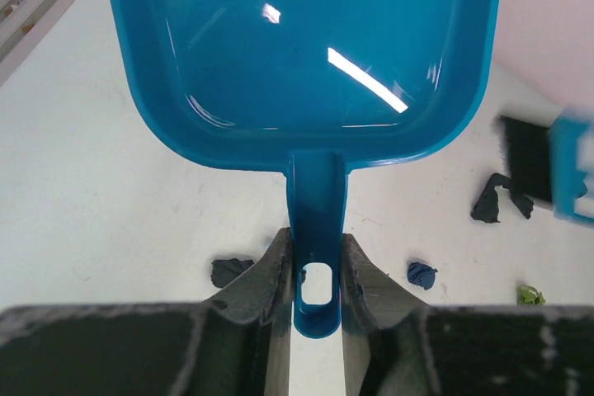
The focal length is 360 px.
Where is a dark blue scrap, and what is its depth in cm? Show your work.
Location: (421, 272)
Edge pixels: (408, 269), (434, 281)
Size in pixels = √((434 - 408)² + (281 - 269)²) = 29 px
Actual size ≈ 3.6 cm
Distance = focal length × actual size / size in pixels = 360 × 3.6 / 29 = 44.7 cm
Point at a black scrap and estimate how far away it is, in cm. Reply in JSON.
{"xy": [484, 212], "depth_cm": 50.5}
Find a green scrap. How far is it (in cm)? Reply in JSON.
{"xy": [533, 296], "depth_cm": 48.4}
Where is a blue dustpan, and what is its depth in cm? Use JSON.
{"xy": [309, 90], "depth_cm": 13.5}
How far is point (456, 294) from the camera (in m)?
0.450
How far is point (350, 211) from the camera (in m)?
0.416
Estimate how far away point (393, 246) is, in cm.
42.9
